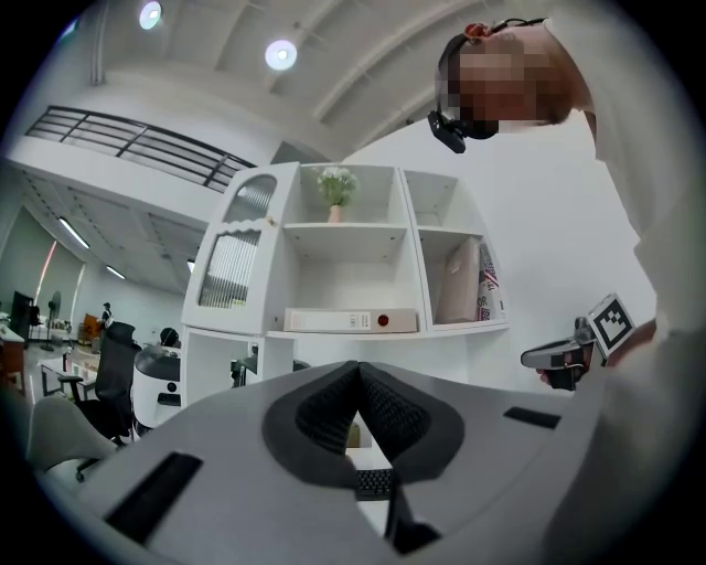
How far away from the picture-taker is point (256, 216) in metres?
0.480

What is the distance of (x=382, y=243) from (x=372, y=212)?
0.291 meters

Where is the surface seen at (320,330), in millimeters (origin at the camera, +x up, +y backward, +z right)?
(-118, -377, -81)

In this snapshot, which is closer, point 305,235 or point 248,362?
point 305,235

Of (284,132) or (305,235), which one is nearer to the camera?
(305,235)

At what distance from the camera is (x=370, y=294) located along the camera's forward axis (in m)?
0.657

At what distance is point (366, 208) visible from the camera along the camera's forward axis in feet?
2.552

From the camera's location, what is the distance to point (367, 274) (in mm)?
683

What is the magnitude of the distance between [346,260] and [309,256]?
0.155 metres

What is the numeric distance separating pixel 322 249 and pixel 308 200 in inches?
10.90

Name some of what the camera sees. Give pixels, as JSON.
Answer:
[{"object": "keyboard", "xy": [373, 483]}]

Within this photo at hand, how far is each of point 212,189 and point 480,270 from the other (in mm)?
2792

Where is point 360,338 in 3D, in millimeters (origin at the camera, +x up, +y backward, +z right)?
(-136, -376, 13)

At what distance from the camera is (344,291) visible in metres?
0.660

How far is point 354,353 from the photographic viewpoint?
1131 mm

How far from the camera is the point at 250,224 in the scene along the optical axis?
46.0 cm

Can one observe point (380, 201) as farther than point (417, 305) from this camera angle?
Yes

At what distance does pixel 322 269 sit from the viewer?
0.688 meters
